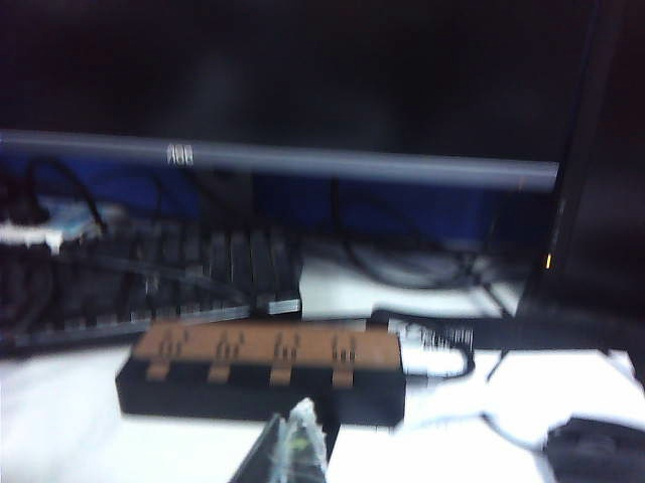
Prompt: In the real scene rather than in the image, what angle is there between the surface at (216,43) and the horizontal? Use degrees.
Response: 90 degrees

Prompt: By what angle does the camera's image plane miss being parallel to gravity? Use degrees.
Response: 26 degrees

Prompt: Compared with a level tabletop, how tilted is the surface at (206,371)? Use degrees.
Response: 2 degrees

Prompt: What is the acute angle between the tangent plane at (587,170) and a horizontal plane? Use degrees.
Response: 85 degrees

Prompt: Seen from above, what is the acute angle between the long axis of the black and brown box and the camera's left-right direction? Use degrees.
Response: 4 degrees

